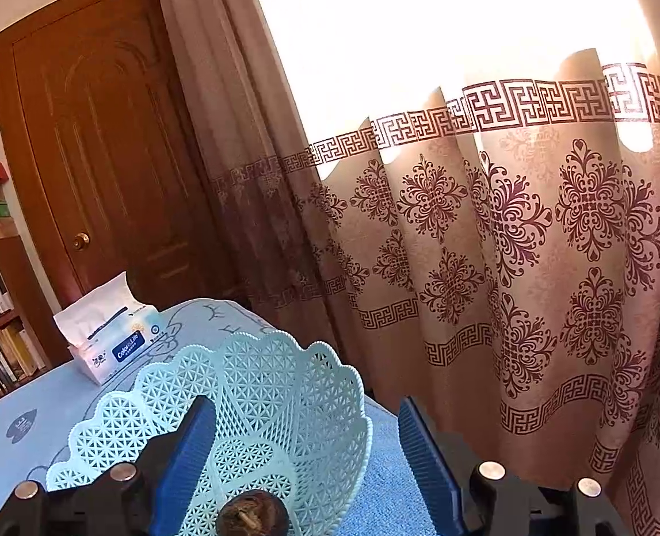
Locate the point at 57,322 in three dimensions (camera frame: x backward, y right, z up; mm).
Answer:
(-350, -347, -58)

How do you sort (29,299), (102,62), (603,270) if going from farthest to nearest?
(102,62) → (29,299) → (603,270)

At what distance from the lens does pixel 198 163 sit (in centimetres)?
131.3

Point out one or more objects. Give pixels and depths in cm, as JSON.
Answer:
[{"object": "basket", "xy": [308, 396], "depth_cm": 22.3}, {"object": "dark fruit", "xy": [253, 523], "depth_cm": 13.8}]

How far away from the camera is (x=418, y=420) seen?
96 millimetres

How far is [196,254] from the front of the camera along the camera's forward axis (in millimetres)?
1357

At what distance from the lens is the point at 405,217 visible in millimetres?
556

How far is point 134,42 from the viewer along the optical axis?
3.590ft

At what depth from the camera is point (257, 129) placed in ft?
3.16

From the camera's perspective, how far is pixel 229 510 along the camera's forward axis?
14.5cm

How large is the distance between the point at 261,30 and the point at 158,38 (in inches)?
25.50

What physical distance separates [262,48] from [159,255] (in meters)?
0.87

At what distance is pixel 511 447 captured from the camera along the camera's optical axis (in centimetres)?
42.5

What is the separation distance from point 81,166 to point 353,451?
1.46 meters

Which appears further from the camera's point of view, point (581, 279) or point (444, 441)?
point (581, 279)

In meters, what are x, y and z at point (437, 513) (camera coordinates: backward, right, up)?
(-0.069, 0.028, -0.059)

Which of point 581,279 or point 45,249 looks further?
point 45,249

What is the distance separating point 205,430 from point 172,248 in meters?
1.36
